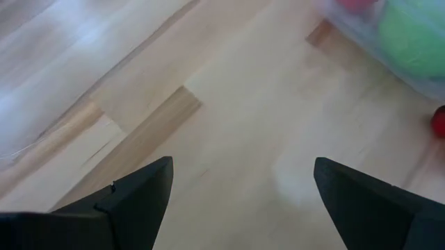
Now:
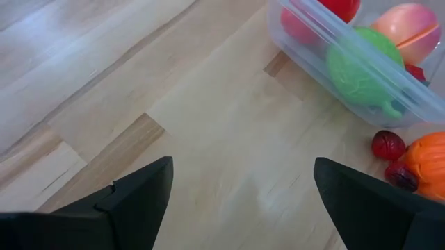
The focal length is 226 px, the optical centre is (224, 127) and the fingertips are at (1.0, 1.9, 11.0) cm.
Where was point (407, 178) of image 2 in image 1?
out of view
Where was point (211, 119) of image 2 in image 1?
[248, 93]
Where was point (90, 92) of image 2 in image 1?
[127, 65]
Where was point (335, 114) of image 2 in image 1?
[388, 86]
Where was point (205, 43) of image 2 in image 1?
[241, 13]
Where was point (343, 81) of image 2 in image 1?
[401, 49]
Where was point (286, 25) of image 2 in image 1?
out of view
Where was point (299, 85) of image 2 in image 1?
[346, 54]
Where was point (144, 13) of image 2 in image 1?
out of view
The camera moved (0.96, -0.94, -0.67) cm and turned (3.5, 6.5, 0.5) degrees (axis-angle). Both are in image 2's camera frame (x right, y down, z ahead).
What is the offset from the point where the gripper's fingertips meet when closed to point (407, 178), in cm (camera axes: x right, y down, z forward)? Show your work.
In image 1: out of view, so can't triangulate
Depth ≈ 16.7 cm
Right of the camera ≈ 13.7 cm
Down from the camera ≈ 3.8 cm
Offset = (right, down, depth) - fingertips = (13.7, 3.8, 16.7) - (1.0, 1.9, 11.0) = (12.7, 1.9, 5.7) cm
Between the fingers? no
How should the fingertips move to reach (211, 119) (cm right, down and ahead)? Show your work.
In image 1: (248, 93)
Lens distortion: small
With the camera's turn undone = (248, 93) rotated by (-3.5, -6.5, -0.5) degrees = (222, 107)
Disparity in y = 107 - 119 = -12 px
Pixels from centre = 107 - 127 = -20 px
Depth = (focal length × move down - pixels from centre × move ahead) / disparity = (226 × (-0.94) - (-20) × (-0.67)) / (-12) = (-212.44 - 13.4) / (-12) = -225.84 / (-12) = 18.8 cm
Right of the camera = (x - centre x) × depth / focal length = (211 - 224) × 18.8 / 226 = -1.1 cm
Down from the camera = (y - centre y) × depth / focal length = (119 - 127) × 18.8 / 226 = -0.7 cm
Offset = (right, down, depth) - fingertips = (-1.1, -0.7, 18.8) - (1.0, 1.9, 11.0) = (-2.1, -2.6, 7.8) cm
Between the fingers? no
